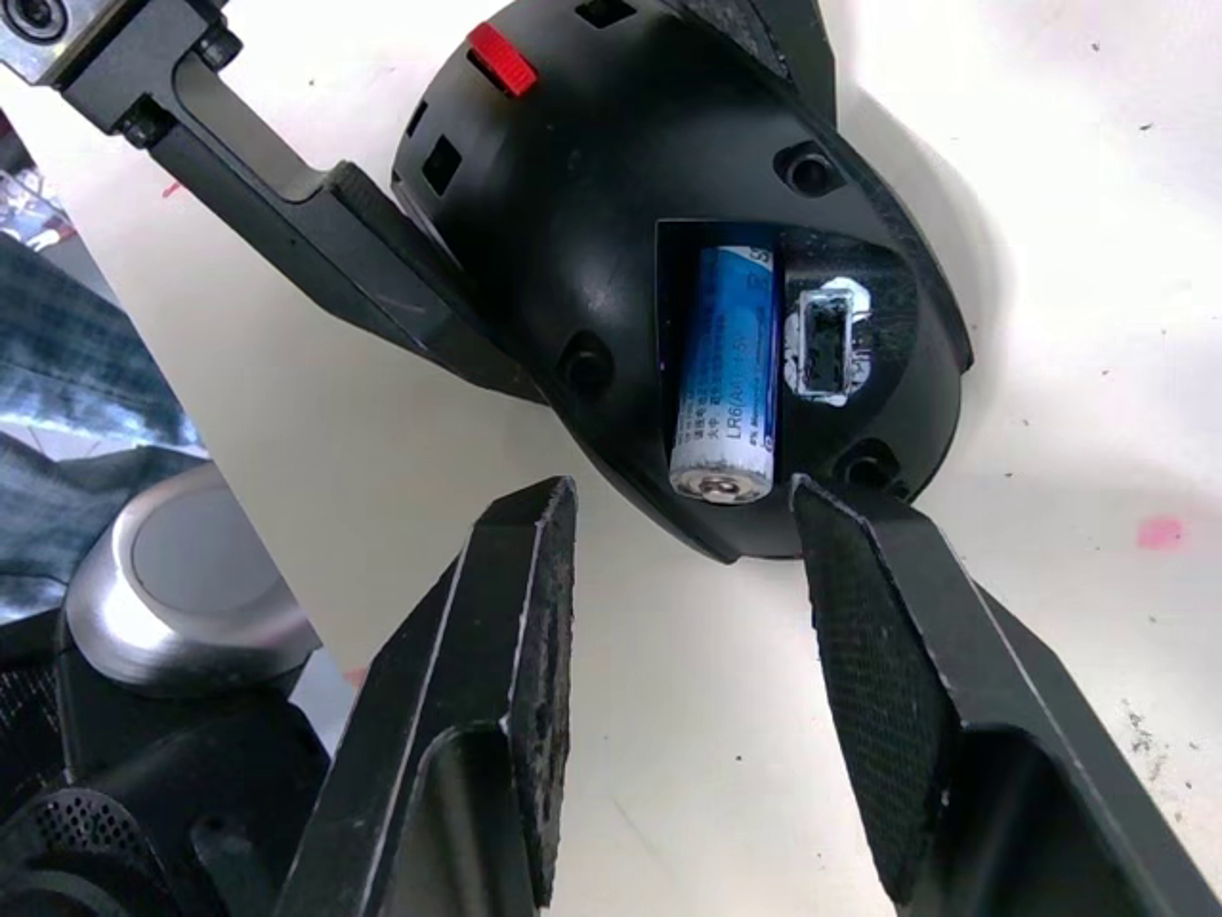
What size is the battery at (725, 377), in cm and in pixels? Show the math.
Physical size ≈ 3.7 cm
Endpoints: (720, 503), (731, 247)
Size in pixels = sqrt((731 - 720)^2 + (503 - 247)^2) = 256 px
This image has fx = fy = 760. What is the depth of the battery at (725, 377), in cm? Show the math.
Distance from the camera = focal length * physical size / size in pixels = 760 * 3.7 / 256 = 11.0 cm
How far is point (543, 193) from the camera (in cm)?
11.4
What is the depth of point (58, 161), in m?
0.18
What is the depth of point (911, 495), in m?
0.11
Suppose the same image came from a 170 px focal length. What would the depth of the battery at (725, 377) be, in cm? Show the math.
Distance from the camera = focal length * physical size / size in pixels = 170 * 3.7 / 256 = 2.5 cm
